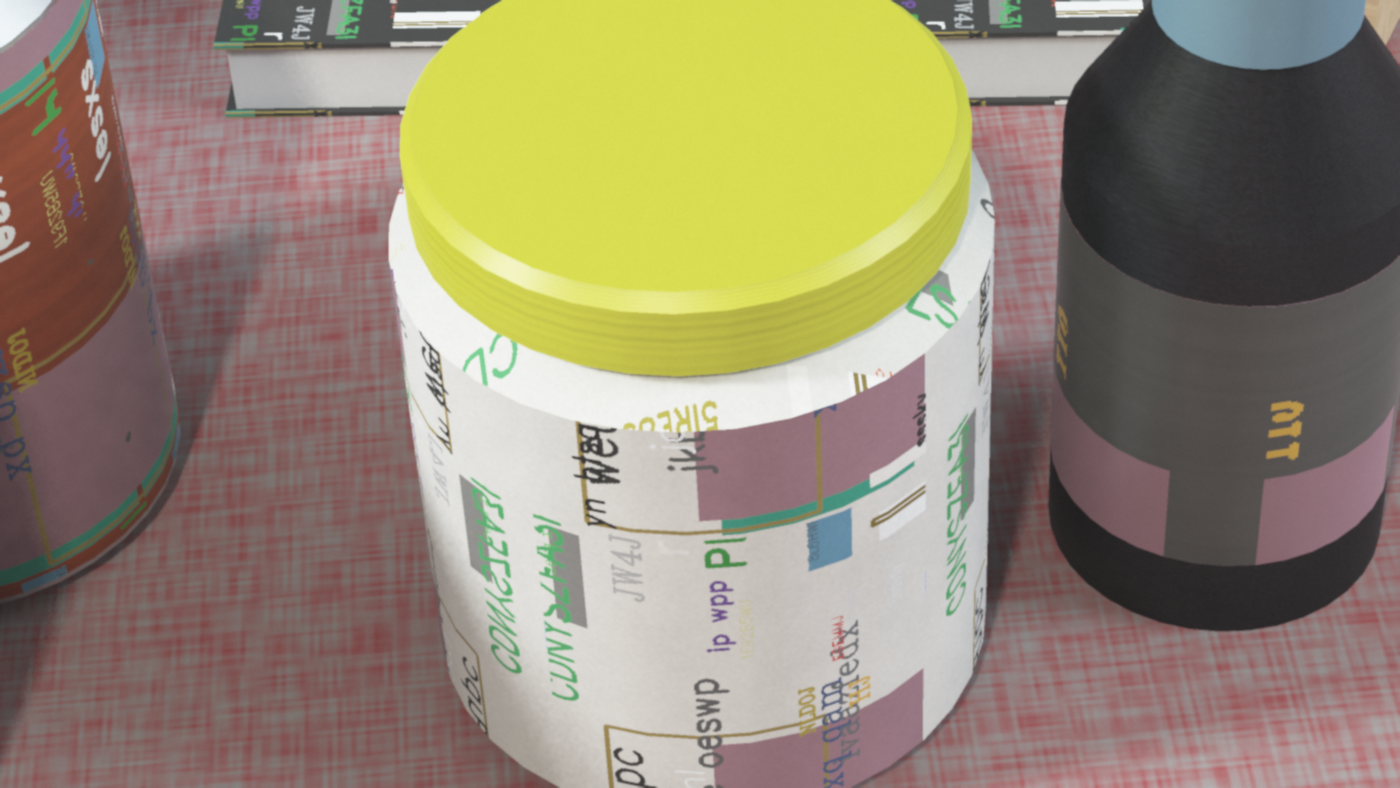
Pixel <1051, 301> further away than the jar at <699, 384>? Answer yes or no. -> Yes.
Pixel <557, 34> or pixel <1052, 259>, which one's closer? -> Pixel <557, 34> is nearer the lens.
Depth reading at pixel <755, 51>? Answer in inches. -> I'd estimate 18.8 in.
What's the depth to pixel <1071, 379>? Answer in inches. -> About 20.6 in from the camera.
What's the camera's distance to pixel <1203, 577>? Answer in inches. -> Pixel <1203, 577> sits about 20.9 in away.
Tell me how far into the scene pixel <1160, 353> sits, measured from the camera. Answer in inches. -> I'd say 19.8 in.
